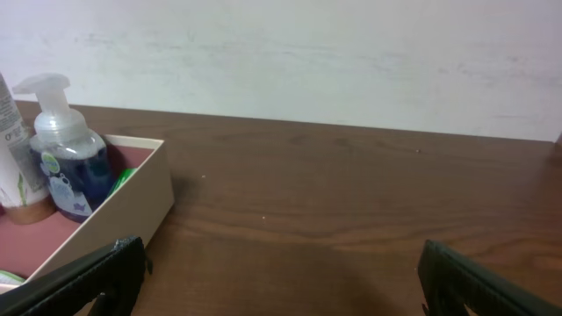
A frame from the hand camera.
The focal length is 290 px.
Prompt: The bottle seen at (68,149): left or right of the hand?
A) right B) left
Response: B) left

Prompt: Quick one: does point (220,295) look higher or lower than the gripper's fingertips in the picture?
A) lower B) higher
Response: A) lower

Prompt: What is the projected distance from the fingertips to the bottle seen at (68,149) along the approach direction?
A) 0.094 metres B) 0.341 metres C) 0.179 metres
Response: C) 0.179 metres

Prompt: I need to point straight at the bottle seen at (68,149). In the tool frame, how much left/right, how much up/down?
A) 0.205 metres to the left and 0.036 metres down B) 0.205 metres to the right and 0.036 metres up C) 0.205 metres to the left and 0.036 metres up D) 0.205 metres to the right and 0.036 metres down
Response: A) 0.205 metres to the left and 0.036 metres down

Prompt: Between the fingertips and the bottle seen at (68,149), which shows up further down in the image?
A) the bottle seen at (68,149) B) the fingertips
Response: B) the fingertips

